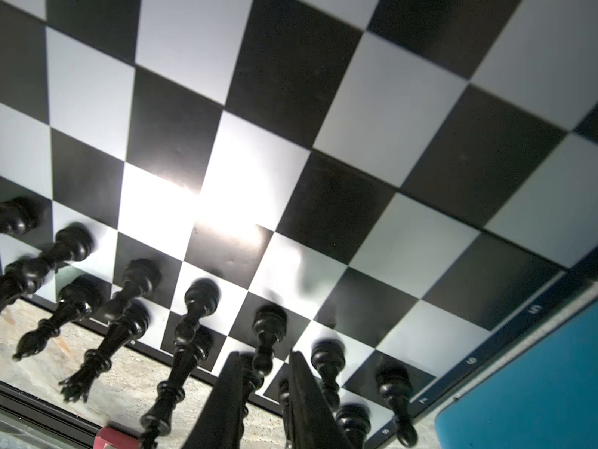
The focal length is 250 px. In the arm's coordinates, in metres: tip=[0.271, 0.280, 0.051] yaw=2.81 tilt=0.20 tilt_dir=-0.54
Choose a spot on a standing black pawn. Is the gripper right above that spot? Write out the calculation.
Standing black pawn: at (268, 323)
Where the gripper would land: (267, 337)
Error right in the image ≈ -0.001 m
Error up in the image ≈ 0.000 m
Image right, in the arm's axes = (cos(yaw), sin(yaw)) = (cos(2.81), sin(2.81)) = (-0.946, 0.326)
Image up, in the arm's axes = (-sin(yaw), cos(yaw)) = (-0.326, -0.946)
Move = error right * image right + error up * image up = -0.001 * (-0.946, 0.326) + 0.000 * (-0.326, -0.946) = (0.001, 0.000) m
New position = tip + move = (0.271, 0.280) + (0.001, 0.000) = (0.272, 0.280) m
Distance to move = sqrt(0.001^2 + 0.000^2) = 0.001 m
Lined up (within 0.02 m)? 0.001 < 0.02, so yes
